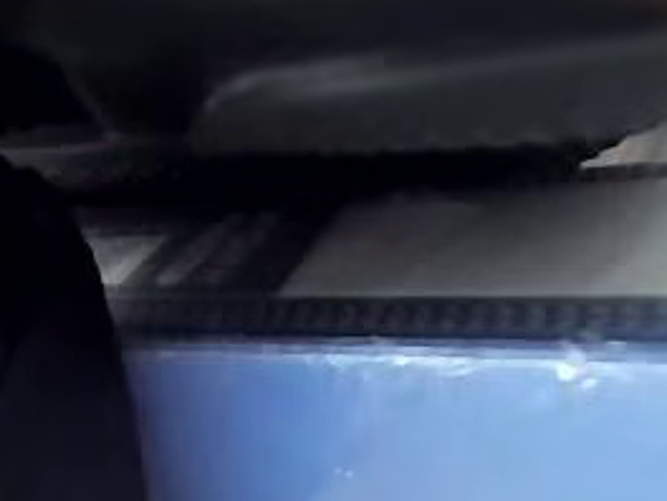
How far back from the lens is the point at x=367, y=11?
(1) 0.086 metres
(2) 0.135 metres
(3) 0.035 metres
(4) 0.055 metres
(4)
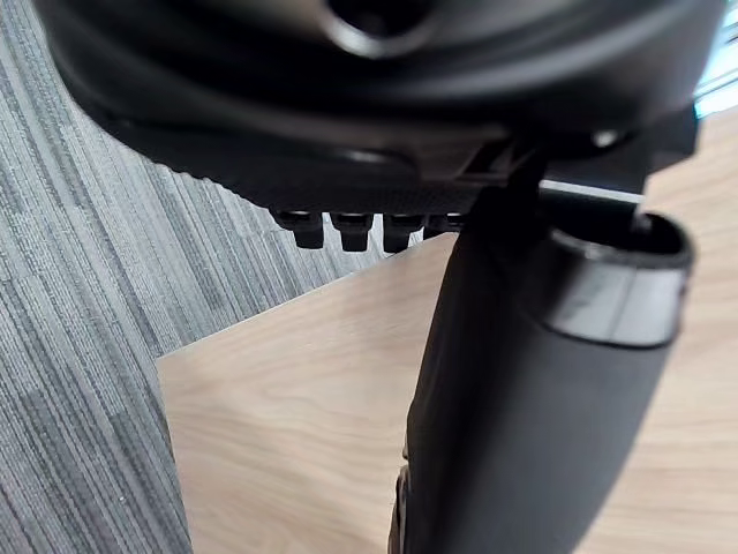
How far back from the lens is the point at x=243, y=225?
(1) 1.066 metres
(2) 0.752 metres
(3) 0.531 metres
(2)
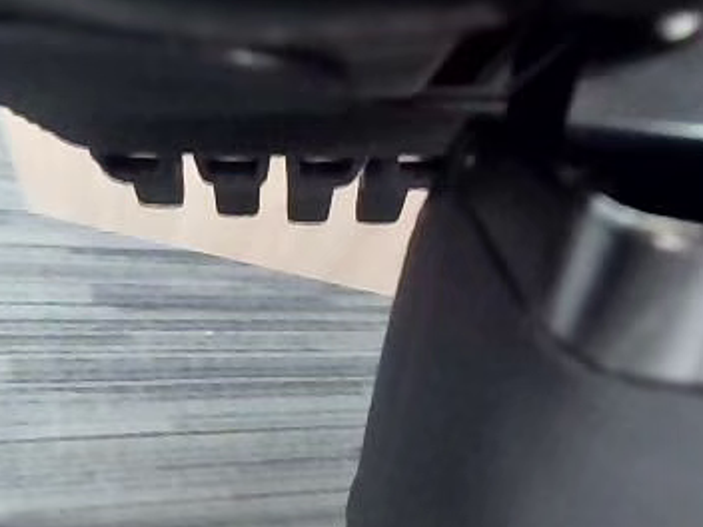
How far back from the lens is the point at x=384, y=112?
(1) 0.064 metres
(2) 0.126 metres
(1)
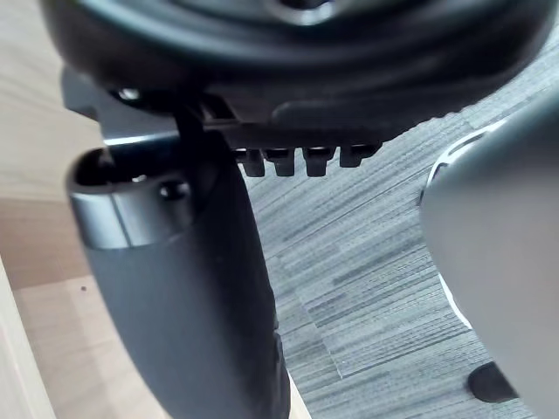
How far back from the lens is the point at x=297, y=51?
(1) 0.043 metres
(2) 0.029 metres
(1)
